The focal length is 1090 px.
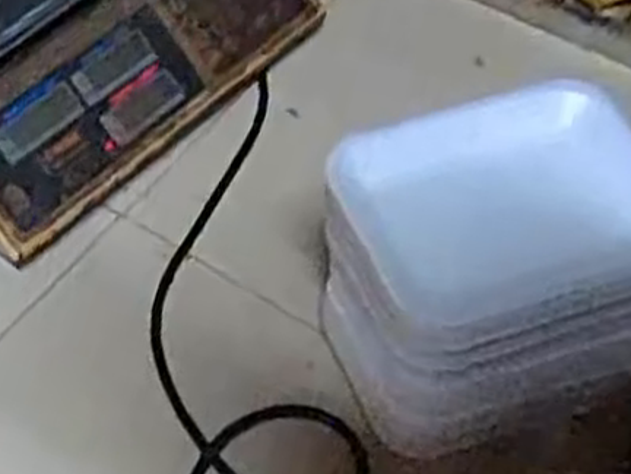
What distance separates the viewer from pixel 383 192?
570mm

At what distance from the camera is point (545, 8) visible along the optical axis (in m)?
0.877

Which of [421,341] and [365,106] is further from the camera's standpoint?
[365,106]

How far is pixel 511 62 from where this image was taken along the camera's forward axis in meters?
0.851

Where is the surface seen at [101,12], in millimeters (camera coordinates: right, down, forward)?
(-148, -156, 739)

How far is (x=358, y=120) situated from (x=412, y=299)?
0.309 meters

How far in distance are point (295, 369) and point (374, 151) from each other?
17.1cm

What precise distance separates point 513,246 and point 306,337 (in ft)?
0.573

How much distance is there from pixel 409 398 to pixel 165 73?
0.302 metres

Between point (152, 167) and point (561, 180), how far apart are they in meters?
0.290

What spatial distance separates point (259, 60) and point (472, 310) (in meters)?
0.323

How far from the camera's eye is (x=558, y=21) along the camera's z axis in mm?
874

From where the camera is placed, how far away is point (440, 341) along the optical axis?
55.0cm

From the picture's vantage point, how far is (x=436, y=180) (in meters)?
0.579

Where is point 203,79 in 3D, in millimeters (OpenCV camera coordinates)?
(-80, -113, 781)

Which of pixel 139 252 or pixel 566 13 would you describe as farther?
pixel 566 13

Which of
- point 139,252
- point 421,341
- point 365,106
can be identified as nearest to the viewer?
point 421,341

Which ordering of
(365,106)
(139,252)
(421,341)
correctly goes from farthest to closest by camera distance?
(365,106) > (139,252) > (421,341)

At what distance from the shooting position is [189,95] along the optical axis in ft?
2.511

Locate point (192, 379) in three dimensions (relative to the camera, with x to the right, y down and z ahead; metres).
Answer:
(-0.078, 0.089, 0.689)

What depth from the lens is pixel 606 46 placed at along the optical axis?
860 millimetres

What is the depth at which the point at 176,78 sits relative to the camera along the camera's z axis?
76.3 cm

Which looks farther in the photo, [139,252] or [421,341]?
[139,252]
